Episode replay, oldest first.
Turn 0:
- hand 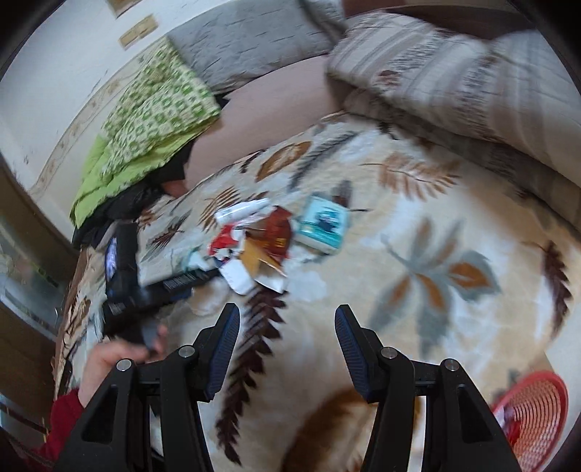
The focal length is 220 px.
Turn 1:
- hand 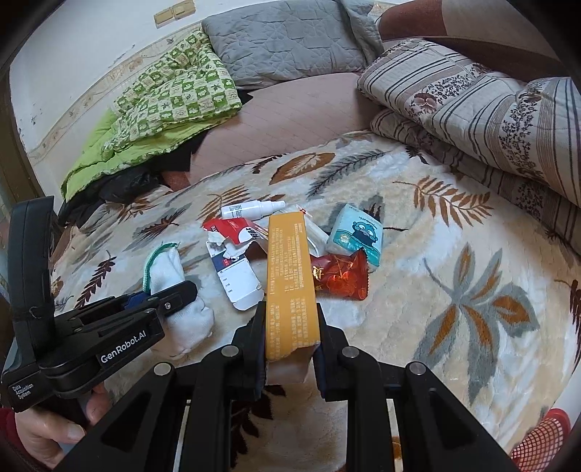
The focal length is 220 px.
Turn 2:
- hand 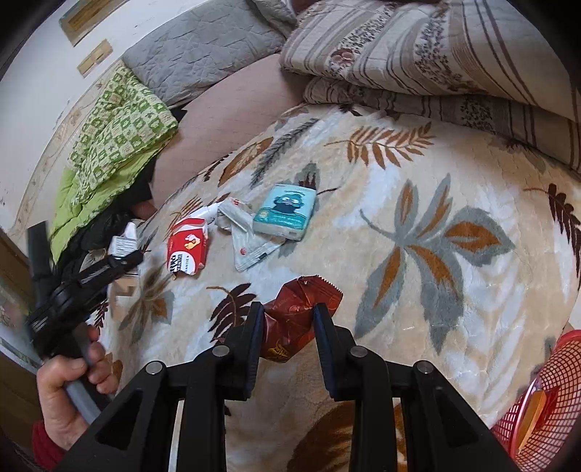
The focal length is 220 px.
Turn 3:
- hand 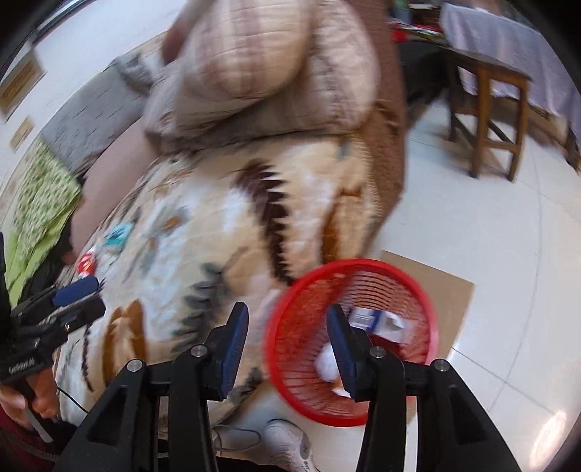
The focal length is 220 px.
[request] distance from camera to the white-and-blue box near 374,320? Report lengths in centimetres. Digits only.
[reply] 28
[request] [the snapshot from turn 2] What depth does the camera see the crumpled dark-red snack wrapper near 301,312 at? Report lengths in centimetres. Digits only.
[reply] 11
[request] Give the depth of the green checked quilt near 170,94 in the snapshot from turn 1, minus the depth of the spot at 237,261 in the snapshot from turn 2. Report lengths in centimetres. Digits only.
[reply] 21
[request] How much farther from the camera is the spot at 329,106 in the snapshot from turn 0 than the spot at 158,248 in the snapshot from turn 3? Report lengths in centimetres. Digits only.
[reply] 27
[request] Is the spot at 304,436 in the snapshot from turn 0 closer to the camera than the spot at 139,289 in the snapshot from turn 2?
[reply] Yes.
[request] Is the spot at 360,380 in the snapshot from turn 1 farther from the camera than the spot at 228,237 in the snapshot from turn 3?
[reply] No.
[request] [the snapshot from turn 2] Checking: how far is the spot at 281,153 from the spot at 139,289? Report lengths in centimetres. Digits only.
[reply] 35
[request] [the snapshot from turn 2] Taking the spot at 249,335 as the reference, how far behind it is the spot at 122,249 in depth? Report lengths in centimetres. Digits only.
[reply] 14
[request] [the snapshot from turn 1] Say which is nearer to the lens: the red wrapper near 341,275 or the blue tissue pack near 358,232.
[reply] red wrapper
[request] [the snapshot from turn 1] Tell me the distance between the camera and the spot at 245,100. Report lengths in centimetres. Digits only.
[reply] 53
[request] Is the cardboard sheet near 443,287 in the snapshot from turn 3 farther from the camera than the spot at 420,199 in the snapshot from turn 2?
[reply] Yes.
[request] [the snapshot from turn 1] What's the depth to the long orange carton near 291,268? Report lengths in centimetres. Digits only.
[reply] 11
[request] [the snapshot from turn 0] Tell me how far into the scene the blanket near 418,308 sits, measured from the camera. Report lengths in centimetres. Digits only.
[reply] 18
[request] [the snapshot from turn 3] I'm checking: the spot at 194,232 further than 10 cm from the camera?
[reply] Yes.
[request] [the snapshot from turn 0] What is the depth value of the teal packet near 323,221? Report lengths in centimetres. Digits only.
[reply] 27
